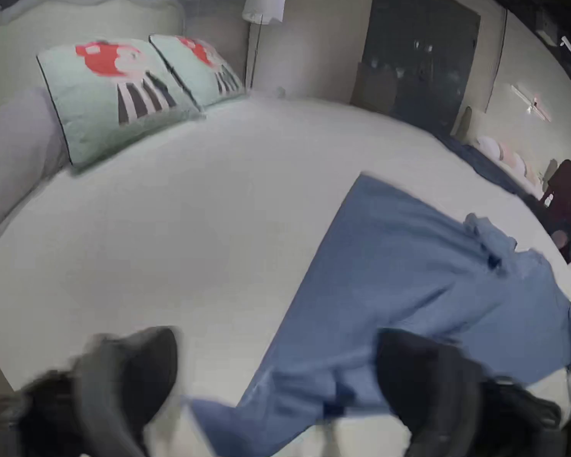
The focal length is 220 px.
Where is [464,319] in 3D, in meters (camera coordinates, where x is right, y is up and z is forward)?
(0.197, -0.097, 0.173)

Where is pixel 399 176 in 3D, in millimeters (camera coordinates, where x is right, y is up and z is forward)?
(242, 111, 419)

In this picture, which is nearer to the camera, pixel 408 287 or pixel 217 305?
pixel 217 305

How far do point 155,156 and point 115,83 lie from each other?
0.766ft

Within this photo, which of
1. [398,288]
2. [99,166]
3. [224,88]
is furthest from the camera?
[224,88]

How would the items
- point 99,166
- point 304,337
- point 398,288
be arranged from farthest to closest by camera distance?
1. point 99,166
2. point 398,288
3. point 304,337

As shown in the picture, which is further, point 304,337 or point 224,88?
point 224,88

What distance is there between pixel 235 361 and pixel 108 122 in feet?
1.61

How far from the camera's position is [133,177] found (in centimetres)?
30.0

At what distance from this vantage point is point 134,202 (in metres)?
0.26

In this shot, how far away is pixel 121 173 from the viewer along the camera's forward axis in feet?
1.01

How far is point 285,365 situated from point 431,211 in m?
0.34

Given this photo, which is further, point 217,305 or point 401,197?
point 401,197

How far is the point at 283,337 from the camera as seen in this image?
15.9 centimetres

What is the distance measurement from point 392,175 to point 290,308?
37.1cm

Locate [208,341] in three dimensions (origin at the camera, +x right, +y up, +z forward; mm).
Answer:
(-59, -88, 148)

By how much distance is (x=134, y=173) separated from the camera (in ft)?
1.02

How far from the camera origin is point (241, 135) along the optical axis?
1.559ft

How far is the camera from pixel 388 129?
0.81 m

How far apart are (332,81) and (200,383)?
9.429ft

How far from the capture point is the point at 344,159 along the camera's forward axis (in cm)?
43.4

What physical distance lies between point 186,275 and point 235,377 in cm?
10.4

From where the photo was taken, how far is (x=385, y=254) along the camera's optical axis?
237 millimetres
